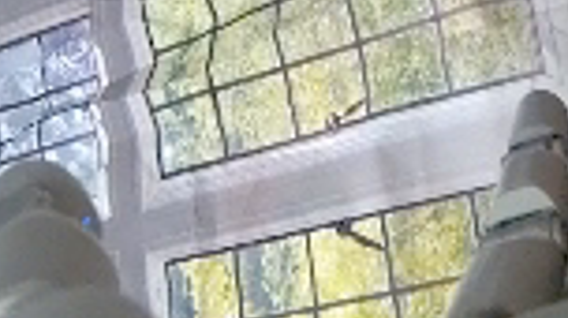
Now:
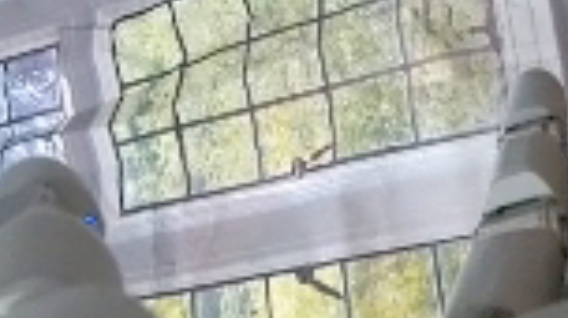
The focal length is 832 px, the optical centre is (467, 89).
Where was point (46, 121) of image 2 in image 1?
[82, 91]
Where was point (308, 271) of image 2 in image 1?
[347, 224]
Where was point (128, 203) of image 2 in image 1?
[168, 167]
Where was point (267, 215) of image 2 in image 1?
[304, 171]
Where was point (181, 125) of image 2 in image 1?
[215, 87]
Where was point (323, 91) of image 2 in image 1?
[354, 47]
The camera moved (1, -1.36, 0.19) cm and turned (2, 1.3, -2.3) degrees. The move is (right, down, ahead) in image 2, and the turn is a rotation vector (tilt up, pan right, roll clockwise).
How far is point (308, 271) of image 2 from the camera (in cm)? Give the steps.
In image 1: (347, 224)
Lens distortion: small, but non-square pixels can throw off triangulation
Estimated depth ≈ 62.3 cm
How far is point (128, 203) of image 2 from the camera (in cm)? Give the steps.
In image 1: (168, 167)
Lens distortion: small, but non-square pixels can throw off triangulation
Estimated depth ≈ 69.4 cm
